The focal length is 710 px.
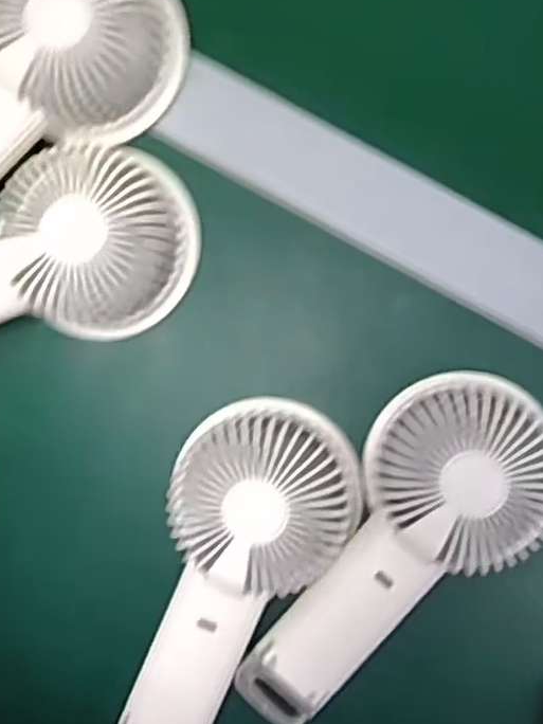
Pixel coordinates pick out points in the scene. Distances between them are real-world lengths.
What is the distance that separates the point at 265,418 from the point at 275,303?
65 mm

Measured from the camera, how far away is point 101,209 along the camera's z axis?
31.4 cm

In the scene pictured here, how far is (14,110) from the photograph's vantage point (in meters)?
0.325

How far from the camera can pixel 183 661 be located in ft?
1.038

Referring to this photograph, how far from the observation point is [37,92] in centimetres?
31.8

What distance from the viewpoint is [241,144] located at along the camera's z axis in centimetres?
34.5

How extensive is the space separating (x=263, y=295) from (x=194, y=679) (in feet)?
0.589

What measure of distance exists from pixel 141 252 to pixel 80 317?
0.135 ft

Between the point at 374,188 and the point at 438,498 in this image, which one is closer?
the point at 438,498

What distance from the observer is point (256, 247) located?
1.130 ft

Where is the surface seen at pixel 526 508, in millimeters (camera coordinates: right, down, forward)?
(108, 62, 295)

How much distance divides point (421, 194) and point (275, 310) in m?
0.088

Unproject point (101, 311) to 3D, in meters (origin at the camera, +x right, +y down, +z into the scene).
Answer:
(-0.076, -0.022, 0.322)

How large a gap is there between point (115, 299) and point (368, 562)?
161 mm

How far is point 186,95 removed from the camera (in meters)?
0.349

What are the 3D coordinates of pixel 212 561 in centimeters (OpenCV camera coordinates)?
(-2.6, 8.7, 30.9)

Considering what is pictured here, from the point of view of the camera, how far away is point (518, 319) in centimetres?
33.0

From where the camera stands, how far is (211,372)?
1.197 ft
